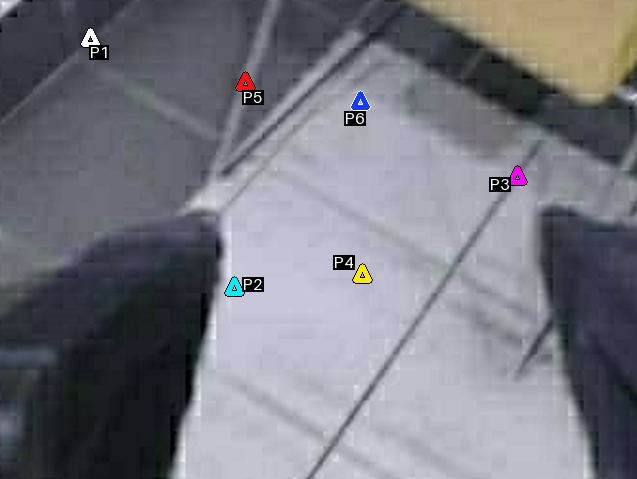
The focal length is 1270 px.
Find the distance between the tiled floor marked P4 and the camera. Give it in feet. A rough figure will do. It's 5 ft away.
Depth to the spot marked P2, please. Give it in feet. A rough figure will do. Approximately 5 ft.
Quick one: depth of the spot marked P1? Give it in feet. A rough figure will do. Approximately 6 ft.
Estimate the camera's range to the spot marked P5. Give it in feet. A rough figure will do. Its depth is about 5 ft.
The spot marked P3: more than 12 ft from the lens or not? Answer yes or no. no
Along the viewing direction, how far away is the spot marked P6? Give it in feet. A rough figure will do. Around 6 ft.
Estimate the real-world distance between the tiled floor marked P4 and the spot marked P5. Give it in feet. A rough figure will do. My estimate is 1 ft.
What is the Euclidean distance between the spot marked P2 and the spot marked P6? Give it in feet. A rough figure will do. 1 ft
